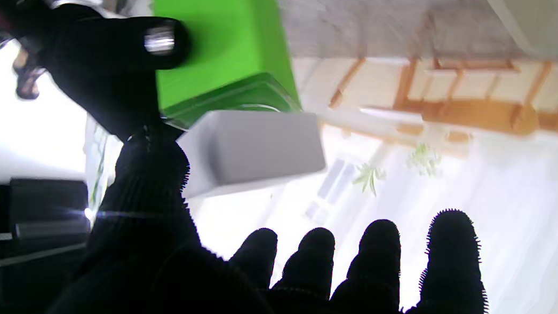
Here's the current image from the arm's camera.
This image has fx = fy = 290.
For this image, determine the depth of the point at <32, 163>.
11.3 feet
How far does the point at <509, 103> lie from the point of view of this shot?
1.3 feet
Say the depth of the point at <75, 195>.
12.7 feet
